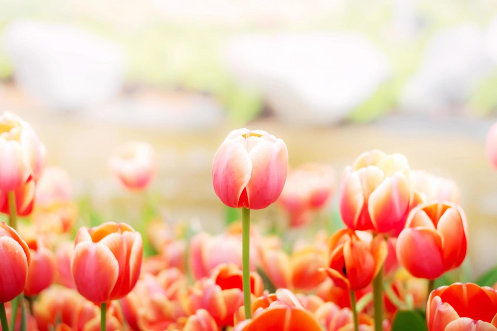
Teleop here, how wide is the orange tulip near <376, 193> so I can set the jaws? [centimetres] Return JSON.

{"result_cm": 5.7}

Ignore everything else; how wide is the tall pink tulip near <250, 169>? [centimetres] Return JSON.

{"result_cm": 5.9}

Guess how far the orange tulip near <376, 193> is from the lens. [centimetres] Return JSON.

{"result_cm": 57.2}

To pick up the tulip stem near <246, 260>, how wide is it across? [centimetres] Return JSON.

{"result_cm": 0.5}

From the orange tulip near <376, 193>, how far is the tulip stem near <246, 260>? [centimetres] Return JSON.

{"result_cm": 11.5}

